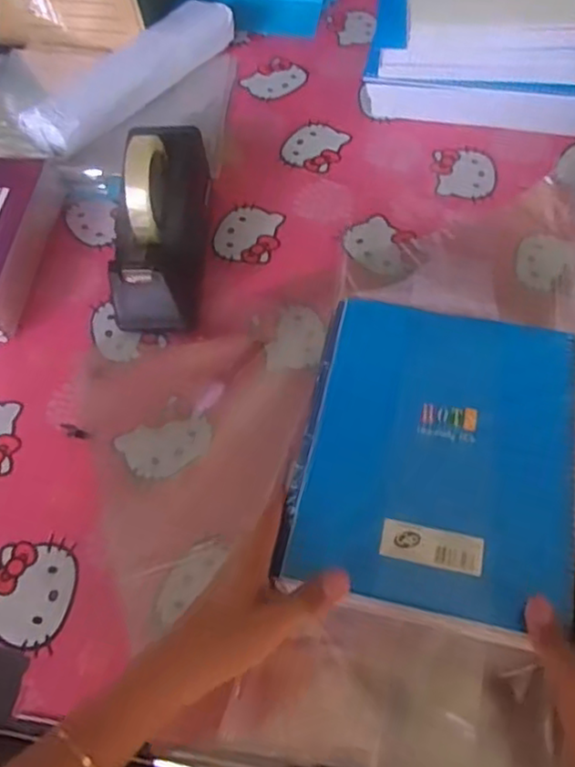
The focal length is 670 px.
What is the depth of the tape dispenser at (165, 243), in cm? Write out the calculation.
Endpoints: (174, 127), (148, 334)
True size: about 20.7 cm
Size in the image = sqrt((174 - 148)^2 + (334 - 127)^2) = 209 px
Depth = focal length * true size / size in the image = 670 * 20.7 / 209 = 66.4 cm
